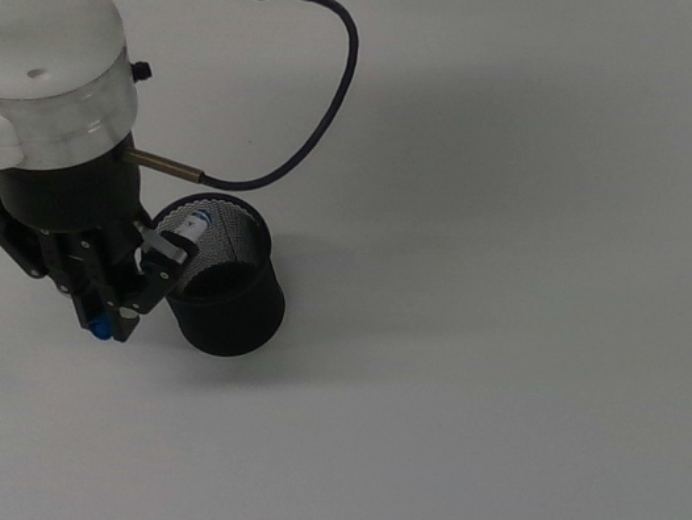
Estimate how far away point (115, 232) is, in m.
0.658
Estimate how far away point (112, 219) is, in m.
0.643
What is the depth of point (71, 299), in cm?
73.1
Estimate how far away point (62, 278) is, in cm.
71.2
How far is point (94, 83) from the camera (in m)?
0.562
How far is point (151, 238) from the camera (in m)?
0.673
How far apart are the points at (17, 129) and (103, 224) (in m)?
0.087
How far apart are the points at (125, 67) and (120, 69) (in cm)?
0.6
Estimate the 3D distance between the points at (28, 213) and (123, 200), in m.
0.049
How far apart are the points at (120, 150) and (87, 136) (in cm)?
4.4
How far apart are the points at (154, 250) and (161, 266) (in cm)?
1.0
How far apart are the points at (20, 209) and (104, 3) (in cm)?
13.4
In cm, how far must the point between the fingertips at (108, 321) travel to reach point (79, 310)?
2.6
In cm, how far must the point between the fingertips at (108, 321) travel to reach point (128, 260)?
6.9
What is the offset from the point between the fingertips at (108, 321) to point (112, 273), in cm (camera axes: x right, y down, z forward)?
2.3, -2.8, -6.2
